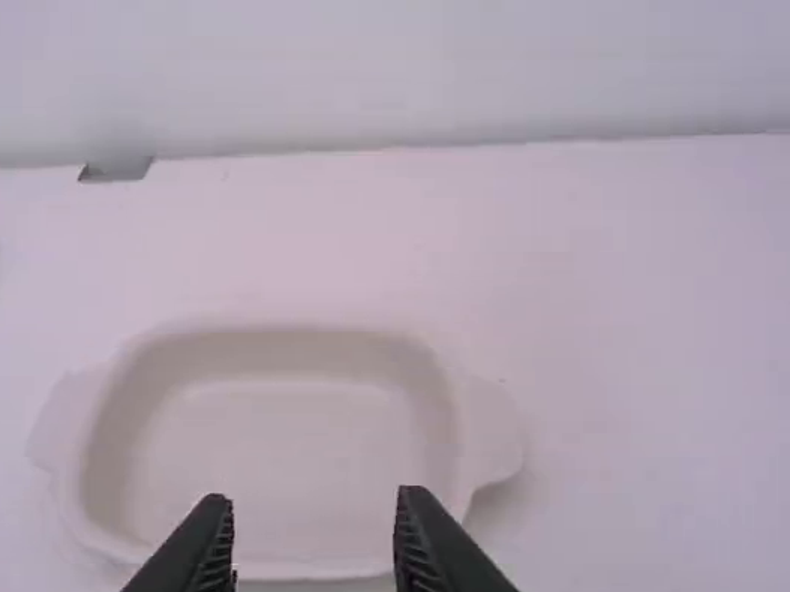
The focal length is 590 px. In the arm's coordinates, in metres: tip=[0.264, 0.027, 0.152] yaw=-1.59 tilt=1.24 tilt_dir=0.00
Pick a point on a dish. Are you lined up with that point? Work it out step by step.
Dish: at (281, 420)
Spot straight below the gripper: below the image
Error right in the image ≈ -0.036 m
Error up in the image ≈ 0.150 m
Image right, in the arm's axes = (cos(yaw), sin(yaw)) = (cos(-1.59), sin(-1.59)) = (-0.019, -1.000)
Image up, in the arm's axes = (-sin(yaw), cos(yaw)) = (1.000, -0.019)
Move = error right × image right + error up × image up = -0.036 × (-0.019, -1.000) + 0.150 × (1.000, -0.019) = (0.151, 0.033) m
Goal = tip + move = (0.264, 0.027) + (0.151, 0.033) = (0.415, 0.060) m
Distance to move = √(0.151² + 0.033²) = 0.155 m
Lined up (within 0.02 m)? 0.155 ≥ 0.02, so no
